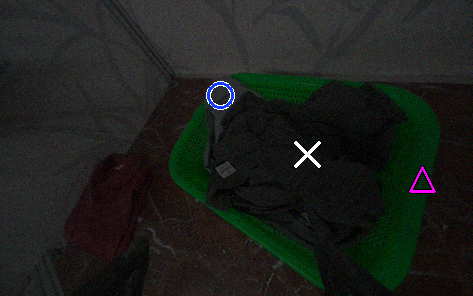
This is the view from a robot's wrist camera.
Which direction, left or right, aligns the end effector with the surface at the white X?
right
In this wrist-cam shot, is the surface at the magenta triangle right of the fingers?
yes
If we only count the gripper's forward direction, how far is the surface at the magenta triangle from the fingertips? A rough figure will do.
approx. 9 centimeters
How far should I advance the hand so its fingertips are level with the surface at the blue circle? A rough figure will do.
approx. 32 centimeters
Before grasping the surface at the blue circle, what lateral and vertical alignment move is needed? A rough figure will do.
2 centimeters left; 2 centimeters up
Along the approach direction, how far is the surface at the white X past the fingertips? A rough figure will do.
approx. 15 centimeters
